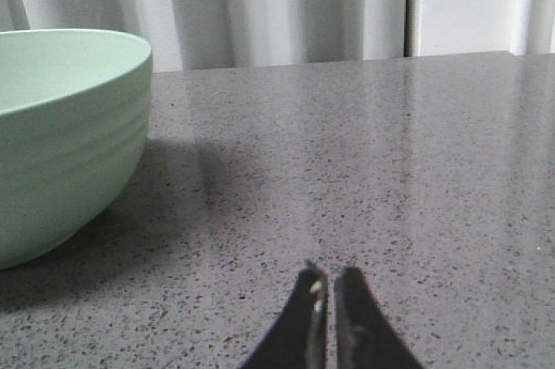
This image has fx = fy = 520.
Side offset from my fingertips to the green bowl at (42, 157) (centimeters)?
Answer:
11.9 cm left.
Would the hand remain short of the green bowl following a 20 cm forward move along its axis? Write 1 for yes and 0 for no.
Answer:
0
